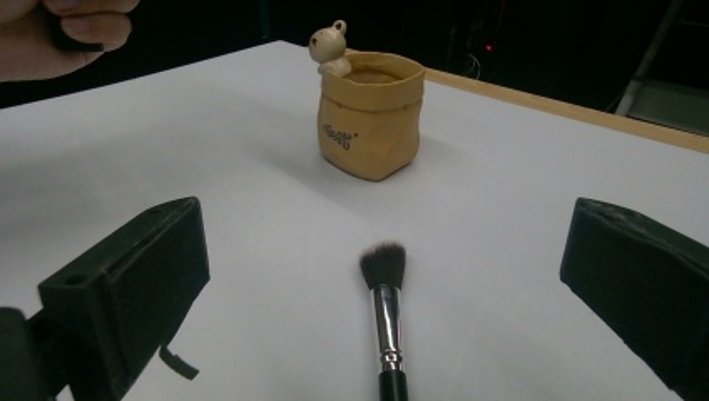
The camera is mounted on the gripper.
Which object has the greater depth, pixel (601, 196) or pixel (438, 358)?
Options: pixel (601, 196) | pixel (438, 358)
pixel (601, 196)
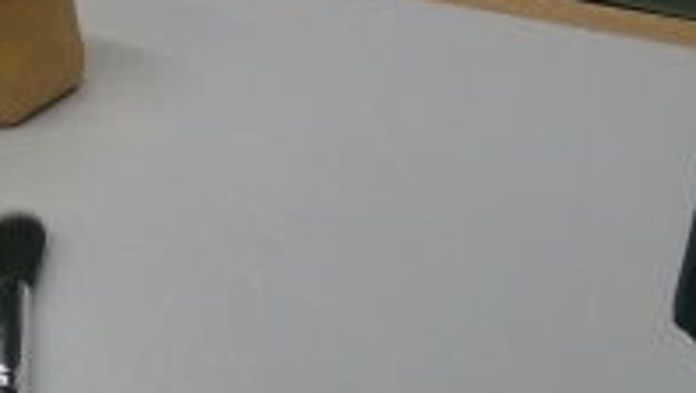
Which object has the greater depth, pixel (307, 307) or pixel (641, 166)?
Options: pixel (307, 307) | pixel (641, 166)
pixel (641, 166)
